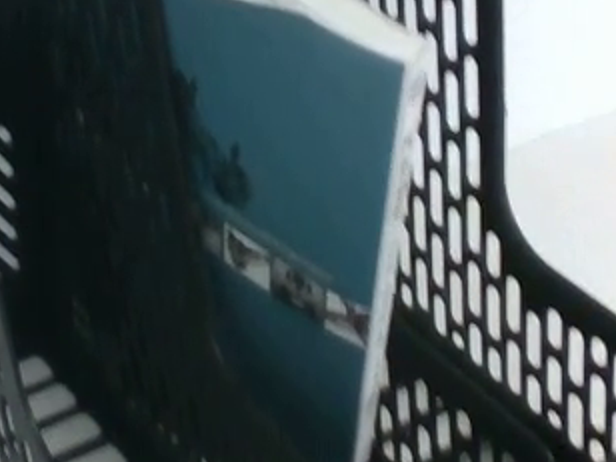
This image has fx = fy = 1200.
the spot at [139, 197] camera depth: 48.7 centimeters
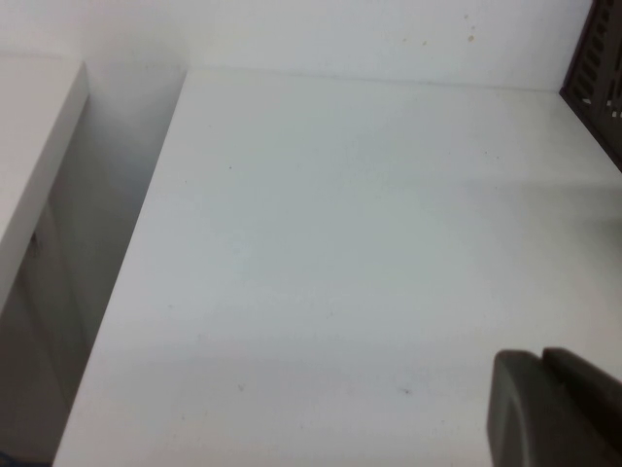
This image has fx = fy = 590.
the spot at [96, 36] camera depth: 51.5 centimeters
